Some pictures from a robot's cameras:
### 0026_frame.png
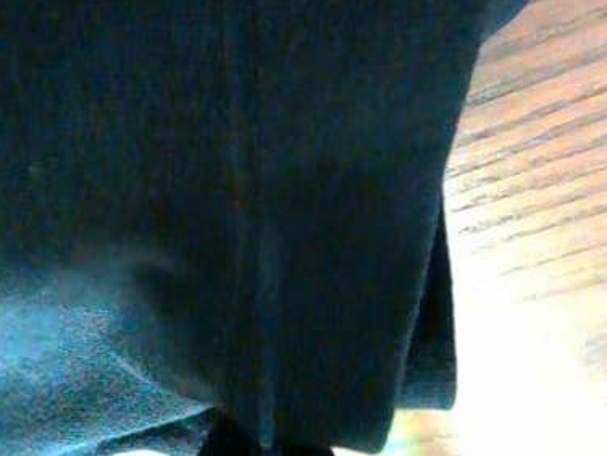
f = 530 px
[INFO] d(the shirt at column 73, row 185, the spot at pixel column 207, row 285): 28 mm
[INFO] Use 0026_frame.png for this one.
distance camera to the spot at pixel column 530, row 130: 76 mm
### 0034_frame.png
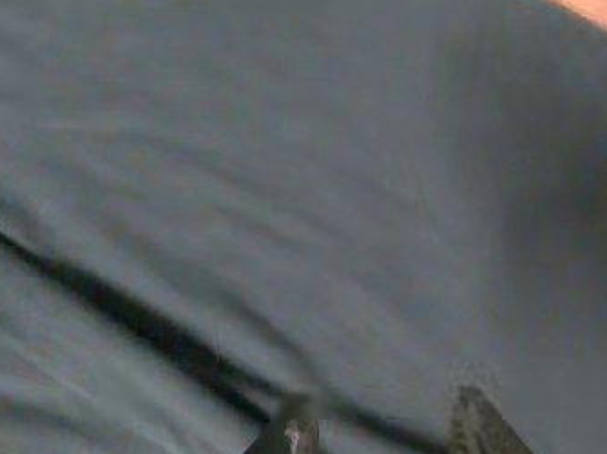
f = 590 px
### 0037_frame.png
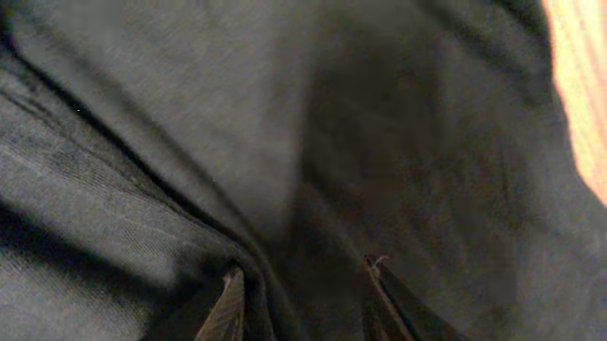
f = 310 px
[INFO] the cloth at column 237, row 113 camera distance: 100 mm
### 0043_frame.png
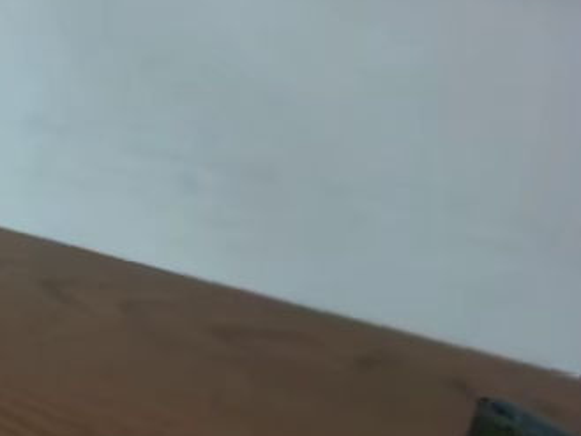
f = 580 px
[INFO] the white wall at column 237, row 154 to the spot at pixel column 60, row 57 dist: 225 mm
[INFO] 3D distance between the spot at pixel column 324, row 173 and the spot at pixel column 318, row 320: 156 mm
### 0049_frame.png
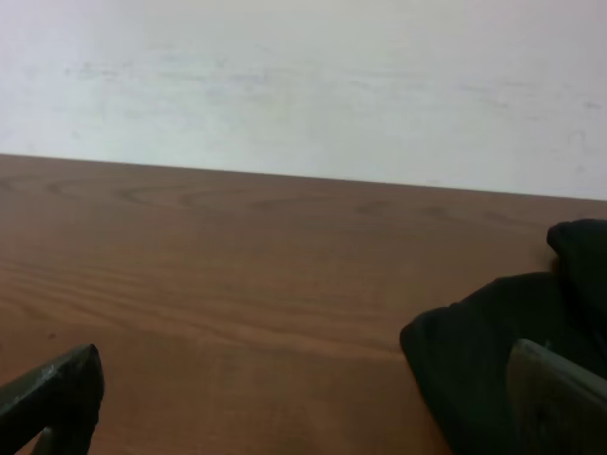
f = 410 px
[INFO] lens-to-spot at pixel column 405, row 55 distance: 508 mm
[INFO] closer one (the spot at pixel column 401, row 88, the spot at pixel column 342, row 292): The spot at pixel column 342, row 292
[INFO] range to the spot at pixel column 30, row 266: 417 mm
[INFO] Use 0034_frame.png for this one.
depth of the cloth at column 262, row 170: 231 mm
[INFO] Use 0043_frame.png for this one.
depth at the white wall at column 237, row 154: 603 mm
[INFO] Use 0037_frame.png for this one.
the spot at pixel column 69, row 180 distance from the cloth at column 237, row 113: 50 mm
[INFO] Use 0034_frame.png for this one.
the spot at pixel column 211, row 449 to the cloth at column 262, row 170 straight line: 105 mm
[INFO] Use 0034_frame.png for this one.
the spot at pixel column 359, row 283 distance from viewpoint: 222 mm
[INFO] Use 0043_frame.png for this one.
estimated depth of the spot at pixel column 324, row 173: 595 mm
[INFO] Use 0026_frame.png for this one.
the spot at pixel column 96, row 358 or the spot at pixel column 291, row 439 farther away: The spot at pixel column 96, row 358
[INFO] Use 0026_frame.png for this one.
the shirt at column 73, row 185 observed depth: 74 mm
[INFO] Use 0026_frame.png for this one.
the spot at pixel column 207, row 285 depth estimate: 89 mm
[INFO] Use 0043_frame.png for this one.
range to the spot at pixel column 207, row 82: 586 mm
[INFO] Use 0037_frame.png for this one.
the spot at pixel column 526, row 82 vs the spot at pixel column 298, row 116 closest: The spot at pixel column 298, row 116
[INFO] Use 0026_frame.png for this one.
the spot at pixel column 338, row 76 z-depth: 64 mm
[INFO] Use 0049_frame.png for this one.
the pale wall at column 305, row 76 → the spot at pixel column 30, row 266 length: 390 mm
